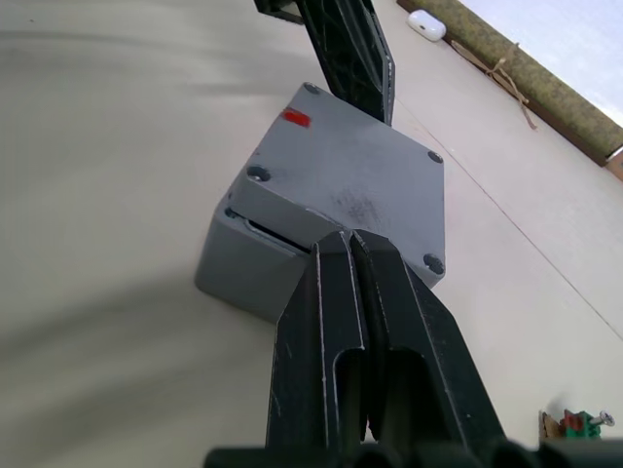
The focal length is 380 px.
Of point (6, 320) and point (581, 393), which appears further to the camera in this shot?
point (581, 393)

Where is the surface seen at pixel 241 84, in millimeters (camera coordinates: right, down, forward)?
(-46, -94, 243)

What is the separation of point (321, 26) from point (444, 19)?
52.9 centimetres

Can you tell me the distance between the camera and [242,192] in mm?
105

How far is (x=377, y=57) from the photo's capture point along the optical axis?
0.167 meters

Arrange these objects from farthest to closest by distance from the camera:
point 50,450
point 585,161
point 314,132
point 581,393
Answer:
point 585,161 → point 581,393 → point 314,132 → point 50,450

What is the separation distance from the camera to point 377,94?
16.9 centimetres

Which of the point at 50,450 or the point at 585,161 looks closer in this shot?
the point at 50,450

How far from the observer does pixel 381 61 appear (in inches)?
6.59

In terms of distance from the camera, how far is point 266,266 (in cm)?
11.6

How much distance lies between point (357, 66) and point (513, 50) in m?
0.506

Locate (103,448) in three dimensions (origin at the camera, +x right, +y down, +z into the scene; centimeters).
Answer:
(-5.7, 5.9, 10.2)

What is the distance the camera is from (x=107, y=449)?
0.102 meters

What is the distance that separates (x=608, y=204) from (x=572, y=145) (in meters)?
0.128

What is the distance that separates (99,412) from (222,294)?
4.9 cm

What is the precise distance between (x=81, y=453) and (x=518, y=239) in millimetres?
290

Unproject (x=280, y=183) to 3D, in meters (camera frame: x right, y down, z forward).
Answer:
(-0.009, -0.013, 0.108)

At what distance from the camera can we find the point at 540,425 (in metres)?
0.174

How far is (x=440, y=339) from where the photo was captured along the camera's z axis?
2.50 inches

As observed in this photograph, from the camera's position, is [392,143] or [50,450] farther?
[392,143]

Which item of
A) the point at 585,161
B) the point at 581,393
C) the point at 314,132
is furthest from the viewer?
the point at 585,161

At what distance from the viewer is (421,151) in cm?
15.9

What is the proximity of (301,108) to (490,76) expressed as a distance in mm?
531
